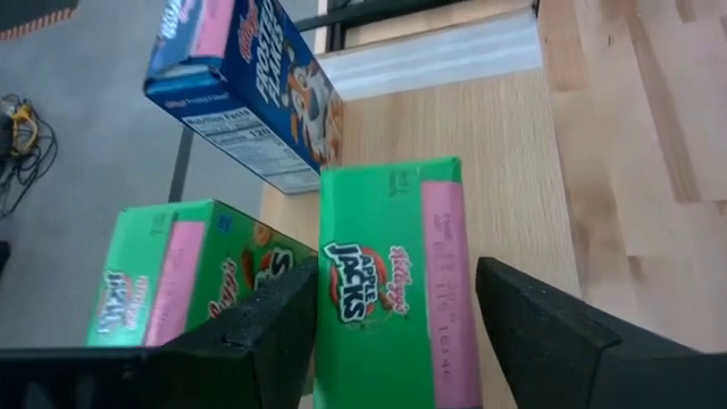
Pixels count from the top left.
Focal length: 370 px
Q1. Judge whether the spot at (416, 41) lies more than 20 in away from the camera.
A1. No.

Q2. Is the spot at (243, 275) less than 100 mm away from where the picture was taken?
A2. No.

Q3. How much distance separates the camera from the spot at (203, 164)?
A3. 167.3 cm.

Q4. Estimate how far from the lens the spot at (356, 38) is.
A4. 47.7 cm.

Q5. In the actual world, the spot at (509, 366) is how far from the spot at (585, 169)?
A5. 31.7 cm.

